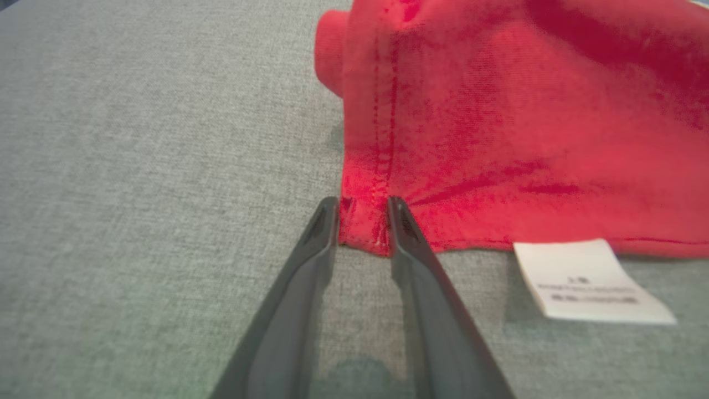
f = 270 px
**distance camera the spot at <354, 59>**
7.7 cm

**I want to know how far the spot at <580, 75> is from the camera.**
8.1 cm

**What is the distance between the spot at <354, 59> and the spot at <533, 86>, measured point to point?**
5.3 cm

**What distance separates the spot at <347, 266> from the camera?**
8.3 cm

